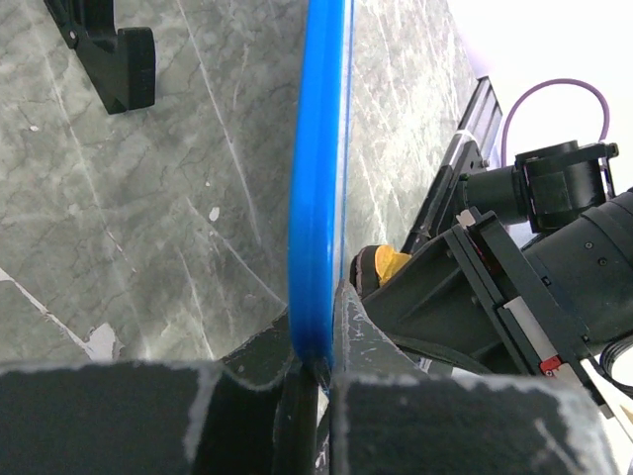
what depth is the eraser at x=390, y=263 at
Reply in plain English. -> Relative to the camera, the eraser at x=390, y=263 sits at a depth of 248 millimeters.
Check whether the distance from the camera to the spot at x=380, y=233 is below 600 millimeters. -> yes
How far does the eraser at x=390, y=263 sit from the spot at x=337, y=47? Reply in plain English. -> The Euclidean distance from the spot at x=337, y=47 to the eraser at x=390, y=263 measures 180 millimeters.
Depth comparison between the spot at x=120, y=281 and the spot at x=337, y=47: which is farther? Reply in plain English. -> Between the spot at x=337, y=47 and the spot at x=120, y=281, the one that lies farther from the camera is the spot at x=120, y=281.
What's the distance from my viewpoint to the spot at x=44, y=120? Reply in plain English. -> The camera sees the spot at x=44, y=120 at a depth of 170 millimeters.
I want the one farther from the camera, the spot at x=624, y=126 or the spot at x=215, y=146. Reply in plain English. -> Of the spot at x=624, y=126 and the spot at x=215, y=146, the one with the larger depth is the spot at x=624, y=126.
